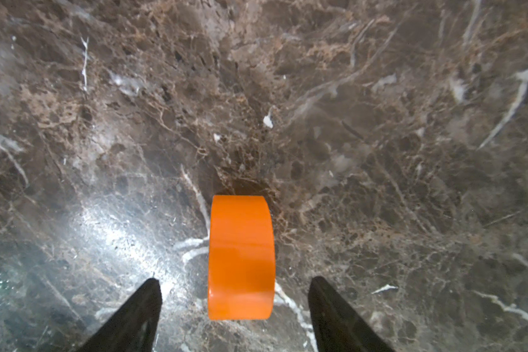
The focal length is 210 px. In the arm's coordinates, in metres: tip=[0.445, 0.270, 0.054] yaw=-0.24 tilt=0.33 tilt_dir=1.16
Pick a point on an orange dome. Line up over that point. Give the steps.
Orange dome: pixel (241, 258)
Where the gripper would land: (236, 289)
Offset right in the image: about 0.003 m
Offset up in the image: about 0.012 m
Image right, in the arm's axes = (cos(yaw), sin(yaw)) = (cos(-0.24), sin(-0.24)) = (0.971, -0.238)
Image up, in the arm's axes = (-sin(yaw), cos(yaw)) = (0.238, 0.971)
Move = offset right * image right + offset up * image up = 0.003 * (0.971, -0.238) + 0.012 * (0.238, 0.971) = (0.006, 0.011) m
New position = tip + move = (0.445, 0.270) + (0.006, 0.011) = (0.451, 0.281) m
Length of the move = sqrt(0.006^2 + 0.011^2) = 0.013 m
Lined up to begin with (within 0.02 m)? 0.013 < 0.02, so yes
